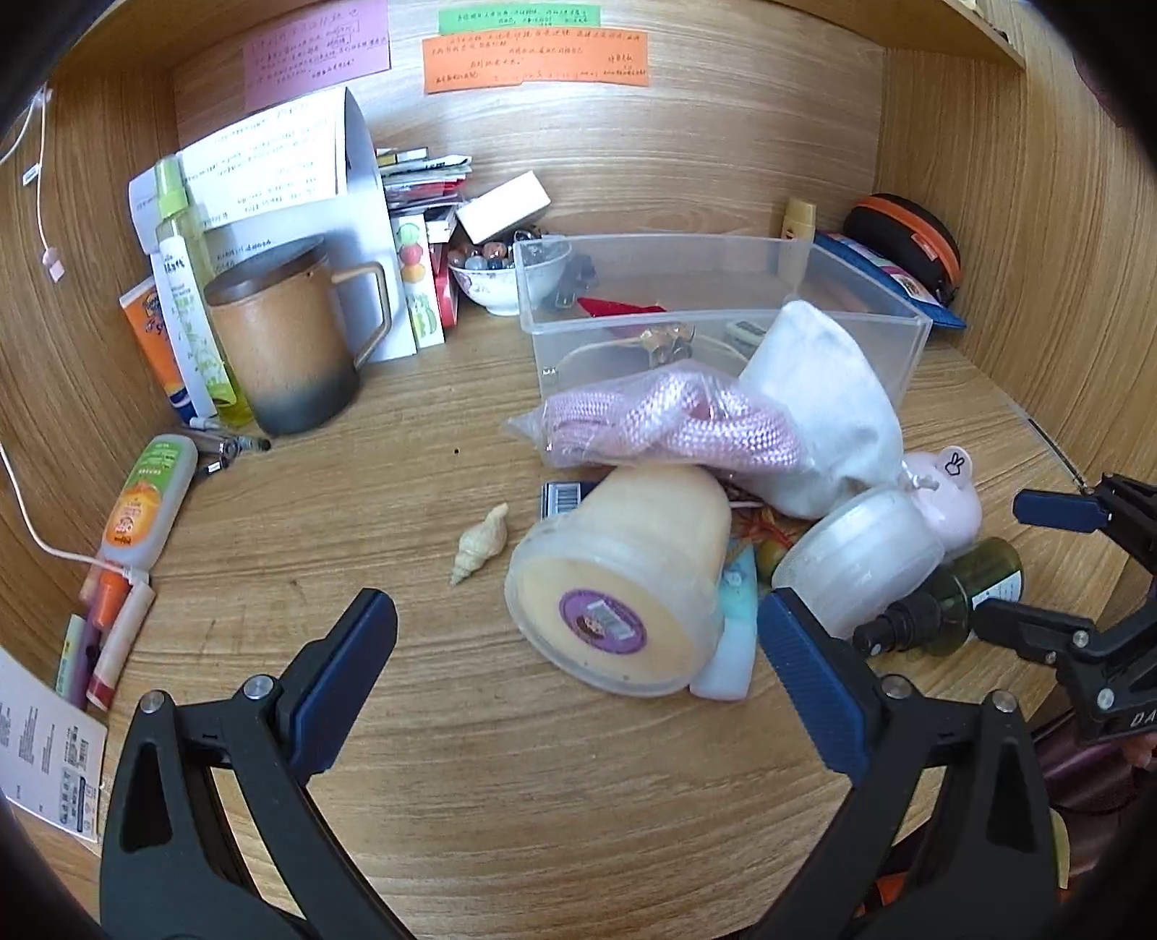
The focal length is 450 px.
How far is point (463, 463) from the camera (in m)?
0.235
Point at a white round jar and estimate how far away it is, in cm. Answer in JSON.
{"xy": [868, 557], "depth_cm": 11.7}
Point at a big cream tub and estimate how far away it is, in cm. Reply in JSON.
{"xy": [629, 578], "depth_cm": 10.7}
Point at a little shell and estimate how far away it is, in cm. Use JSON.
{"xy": [480, 553], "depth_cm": 17.9}
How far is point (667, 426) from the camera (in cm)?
12.8
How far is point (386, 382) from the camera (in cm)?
30.2
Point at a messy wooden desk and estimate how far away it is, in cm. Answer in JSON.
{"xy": [449, 795], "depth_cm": 11.5}
